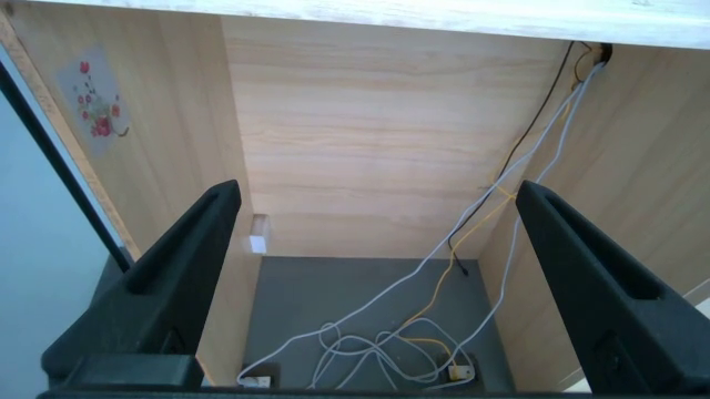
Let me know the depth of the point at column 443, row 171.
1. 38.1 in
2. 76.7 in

1

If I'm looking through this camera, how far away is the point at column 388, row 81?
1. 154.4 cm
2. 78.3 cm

2

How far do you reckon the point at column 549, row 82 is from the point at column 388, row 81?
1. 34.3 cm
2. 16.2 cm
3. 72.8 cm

1

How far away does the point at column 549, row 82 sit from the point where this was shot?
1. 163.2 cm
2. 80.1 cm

2

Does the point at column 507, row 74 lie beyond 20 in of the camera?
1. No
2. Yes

2

